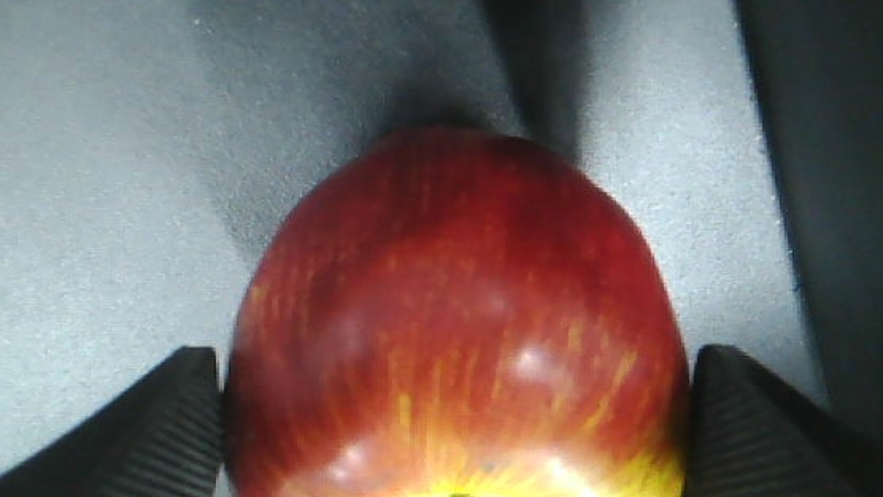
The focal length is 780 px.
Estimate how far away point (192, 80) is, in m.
0.155
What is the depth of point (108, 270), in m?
0.174
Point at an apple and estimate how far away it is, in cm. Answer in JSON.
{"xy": [454, 392], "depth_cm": 9.2}
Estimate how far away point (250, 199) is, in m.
0.166
